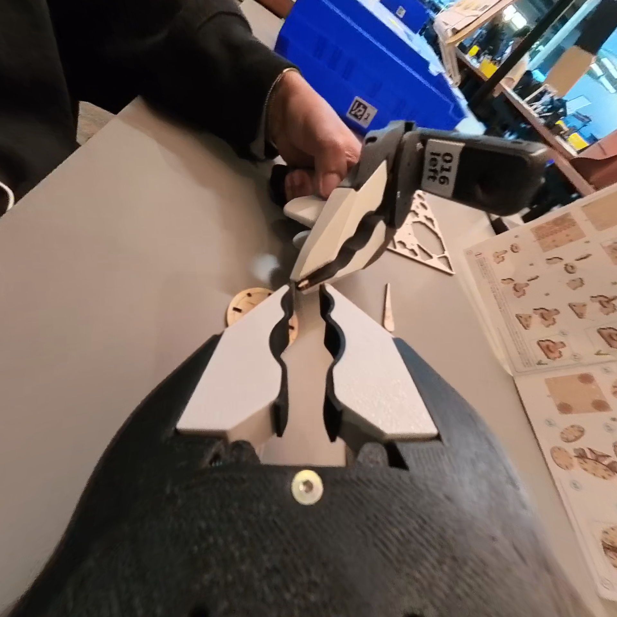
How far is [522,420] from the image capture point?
0.274 metres

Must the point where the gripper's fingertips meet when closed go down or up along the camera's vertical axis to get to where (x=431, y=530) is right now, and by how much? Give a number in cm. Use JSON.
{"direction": "down", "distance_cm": 5.3}

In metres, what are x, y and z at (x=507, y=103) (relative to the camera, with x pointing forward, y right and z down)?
(2.240, 1.723, -1.773)

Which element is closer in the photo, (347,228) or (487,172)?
(347,228)

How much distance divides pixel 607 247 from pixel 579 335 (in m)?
0.097

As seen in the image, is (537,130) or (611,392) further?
(537,130)

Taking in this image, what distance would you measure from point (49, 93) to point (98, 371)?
8.13 inches

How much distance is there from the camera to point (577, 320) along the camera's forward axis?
0.275m

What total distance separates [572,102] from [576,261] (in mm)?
6253

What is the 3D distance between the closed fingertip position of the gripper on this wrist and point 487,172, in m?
0.150

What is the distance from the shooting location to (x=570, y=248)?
292mm

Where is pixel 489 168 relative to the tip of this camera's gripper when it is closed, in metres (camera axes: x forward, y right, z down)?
(0.025, 0.124, -0.081)

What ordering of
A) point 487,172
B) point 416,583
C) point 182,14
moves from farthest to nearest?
point 182,14 > point 487,172 > point 416,583

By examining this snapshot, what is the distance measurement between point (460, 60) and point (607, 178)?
2.778 meters

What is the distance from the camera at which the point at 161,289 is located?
16.7 cm

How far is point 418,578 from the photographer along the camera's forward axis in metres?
0.040

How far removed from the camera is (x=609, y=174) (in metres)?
1.572

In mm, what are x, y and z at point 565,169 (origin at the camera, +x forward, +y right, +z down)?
(1606, 1596, -862)

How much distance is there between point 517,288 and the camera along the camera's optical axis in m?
0.317

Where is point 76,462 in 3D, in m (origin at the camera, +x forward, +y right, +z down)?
(0.114, -0.102, 0.068)

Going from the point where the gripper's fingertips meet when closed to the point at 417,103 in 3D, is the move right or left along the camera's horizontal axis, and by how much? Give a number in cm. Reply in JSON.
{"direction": "right", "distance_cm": 16.2}

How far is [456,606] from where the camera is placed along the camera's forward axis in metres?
0.037

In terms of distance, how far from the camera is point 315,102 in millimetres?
202

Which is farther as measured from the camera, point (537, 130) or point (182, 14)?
point (537, 130)

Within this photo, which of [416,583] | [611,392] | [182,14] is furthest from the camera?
[611,392]

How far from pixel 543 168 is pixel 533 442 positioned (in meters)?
0.260

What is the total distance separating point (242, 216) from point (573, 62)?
301.8 cm
